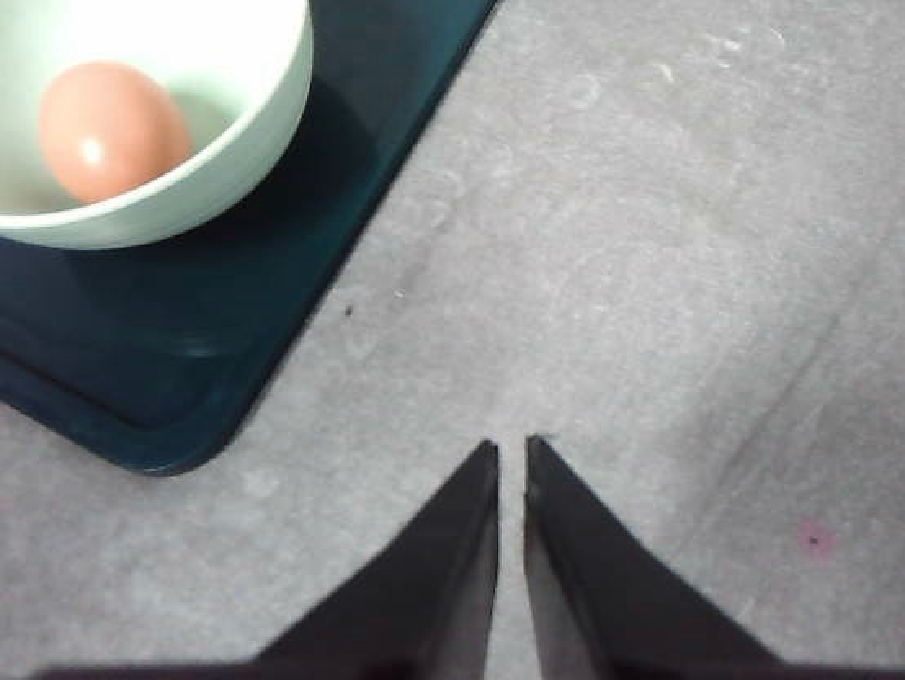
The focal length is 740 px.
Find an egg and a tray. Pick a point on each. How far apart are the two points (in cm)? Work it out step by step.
Egg: pixel (113, 131), depth ≈ 22.0 cm
Tray: pixel (170, 339), depth ≈ 24.1 cm
Gap across the image ≈ 6.3 cm
Depth gap = 24.1 − 22.0 = 2.1 cm
Distance = √(gap across the image² + depth gap²) = √(6.3² + 2.1²) = 6.6 cm
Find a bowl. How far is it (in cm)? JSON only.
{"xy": [252, 41], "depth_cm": 25.6}
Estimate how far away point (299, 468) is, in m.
0.227
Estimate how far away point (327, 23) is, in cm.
28.6
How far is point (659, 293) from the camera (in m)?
0.241
